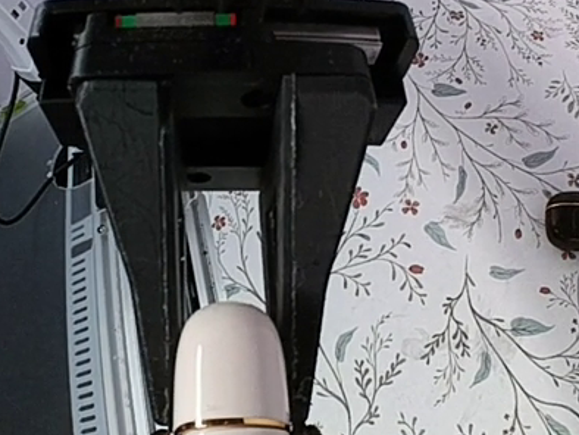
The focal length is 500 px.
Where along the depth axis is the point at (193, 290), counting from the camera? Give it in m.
Approx. 0.434m
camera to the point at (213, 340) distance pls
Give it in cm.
Approx. 9.1cm
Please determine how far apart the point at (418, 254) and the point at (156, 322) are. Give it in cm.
Approx. 30.6cm
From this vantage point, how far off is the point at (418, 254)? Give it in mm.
Approx. 381mm
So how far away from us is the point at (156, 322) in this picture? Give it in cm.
Approx. 10.3cm
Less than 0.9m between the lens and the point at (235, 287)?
Yes
